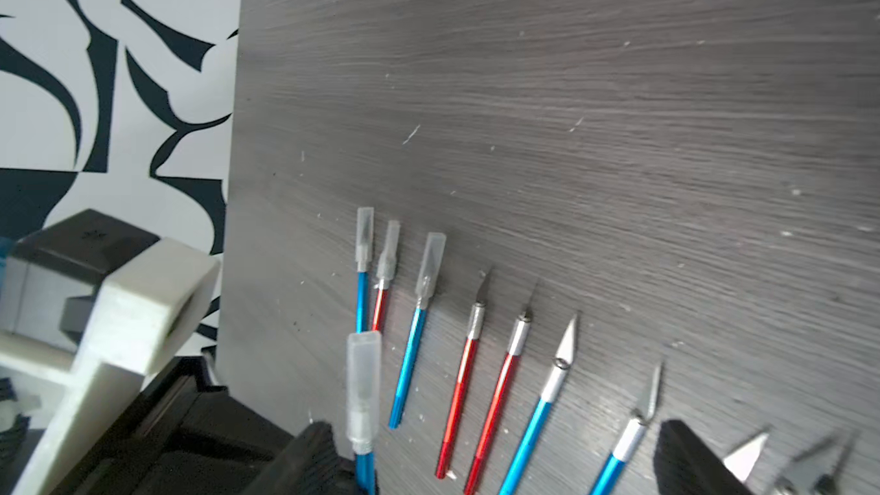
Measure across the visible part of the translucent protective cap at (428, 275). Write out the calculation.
Physical span ≈ 4.8 cm
Opposite edges: (421, 306), (438, 233)
Span in the image = √((438 - 421)² + (306 - 233)²) = 75 px
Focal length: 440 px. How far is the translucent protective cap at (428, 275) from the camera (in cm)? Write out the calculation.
Depth = focal length · physical span / span in the image = 440 · 4.8 / 75 = 28.2 cm
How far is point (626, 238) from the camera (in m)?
0.20
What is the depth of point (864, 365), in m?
0.14
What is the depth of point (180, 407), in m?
0.18
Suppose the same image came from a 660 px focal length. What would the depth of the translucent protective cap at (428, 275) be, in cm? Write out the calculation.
Depth = focal length · physical span / span in the image = 660 · 4.8 / 75 = 42.2 cm
